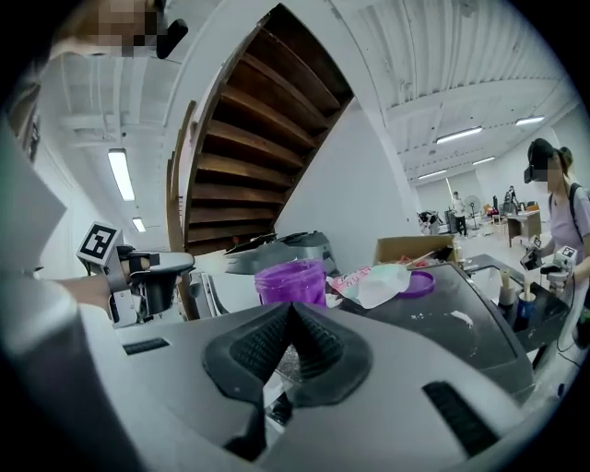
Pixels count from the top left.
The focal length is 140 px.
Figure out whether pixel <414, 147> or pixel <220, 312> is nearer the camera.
Pixel <220, 312>.

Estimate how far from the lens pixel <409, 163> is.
~3.08 meters.

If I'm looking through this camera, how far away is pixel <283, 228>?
~2.02 meters.

